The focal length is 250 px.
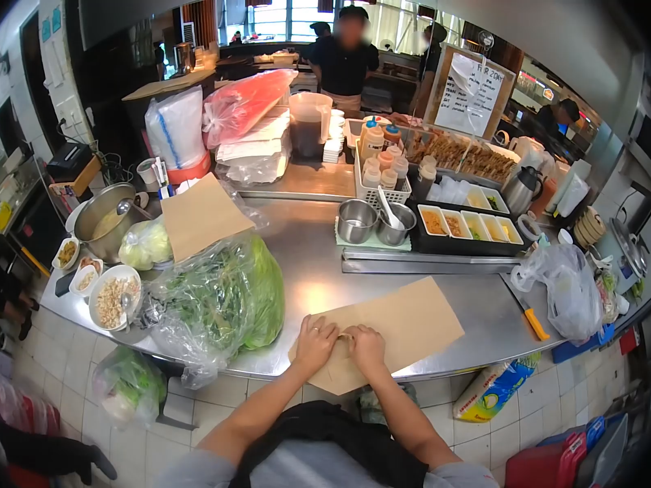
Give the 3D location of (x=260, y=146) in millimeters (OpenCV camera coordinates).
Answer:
(-208, -316, 744)

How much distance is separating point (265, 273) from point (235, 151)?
0.430 m

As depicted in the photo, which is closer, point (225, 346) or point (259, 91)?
point (225, 346)

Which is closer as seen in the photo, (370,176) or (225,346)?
(225,346)

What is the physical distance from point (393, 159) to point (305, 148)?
0.383 meters

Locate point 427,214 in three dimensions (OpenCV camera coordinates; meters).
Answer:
(0.344, -0.098, 0.793)

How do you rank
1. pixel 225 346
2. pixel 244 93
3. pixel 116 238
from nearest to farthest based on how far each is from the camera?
pixel 225 346 → pixel 116 238 → pixel 244 93

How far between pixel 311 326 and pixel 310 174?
2.023ft

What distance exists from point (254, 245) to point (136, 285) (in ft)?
1.324

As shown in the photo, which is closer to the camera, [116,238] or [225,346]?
[225,346]

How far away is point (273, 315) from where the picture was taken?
20.80 inches

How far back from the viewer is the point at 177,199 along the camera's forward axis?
695 millimetres

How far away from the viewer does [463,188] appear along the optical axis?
77.6cm

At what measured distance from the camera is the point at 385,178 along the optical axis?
0.748 m

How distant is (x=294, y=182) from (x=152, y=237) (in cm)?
54.2

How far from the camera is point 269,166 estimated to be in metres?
0.810

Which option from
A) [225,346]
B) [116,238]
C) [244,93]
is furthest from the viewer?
[244,93]

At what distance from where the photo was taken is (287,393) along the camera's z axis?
395 mm

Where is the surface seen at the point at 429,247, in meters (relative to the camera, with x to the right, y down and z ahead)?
(0.340, 0.012, 0.767)

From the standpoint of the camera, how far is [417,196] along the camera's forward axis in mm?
787

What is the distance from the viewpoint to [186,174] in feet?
2.672

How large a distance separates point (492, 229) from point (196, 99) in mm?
1182

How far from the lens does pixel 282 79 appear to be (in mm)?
902
